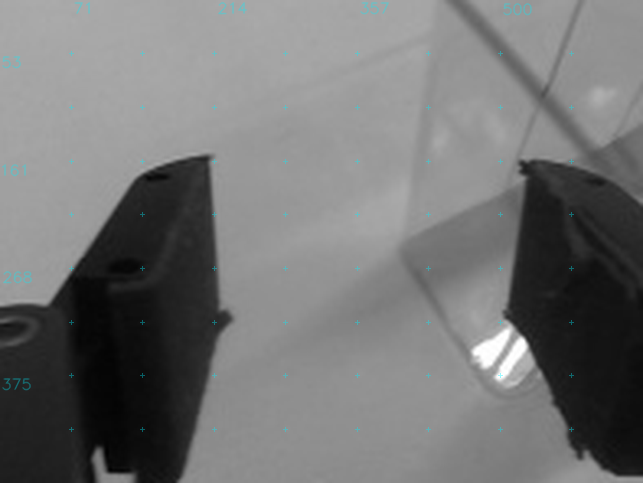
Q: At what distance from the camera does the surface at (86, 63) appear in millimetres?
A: 261 millimetres
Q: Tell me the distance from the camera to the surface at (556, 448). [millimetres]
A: 186 millimetres
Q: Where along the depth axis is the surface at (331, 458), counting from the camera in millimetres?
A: 186 millimetres
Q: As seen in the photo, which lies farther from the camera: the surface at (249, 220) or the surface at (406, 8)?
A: the surface at (406, 8)
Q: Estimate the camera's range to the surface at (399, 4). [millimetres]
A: 272 millimetres
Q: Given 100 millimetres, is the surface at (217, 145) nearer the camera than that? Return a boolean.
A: false
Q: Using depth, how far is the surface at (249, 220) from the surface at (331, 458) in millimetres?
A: 79 millimetres
